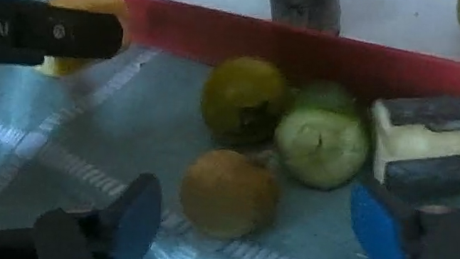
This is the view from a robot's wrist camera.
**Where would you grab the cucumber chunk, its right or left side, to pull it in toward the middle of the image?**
Left.

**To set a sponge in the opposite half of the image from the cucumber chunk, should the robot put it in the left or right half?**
Left.

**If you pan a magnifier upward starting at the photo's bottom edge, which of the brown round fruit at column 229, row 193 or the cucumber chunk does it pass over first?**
The brown round fruit.

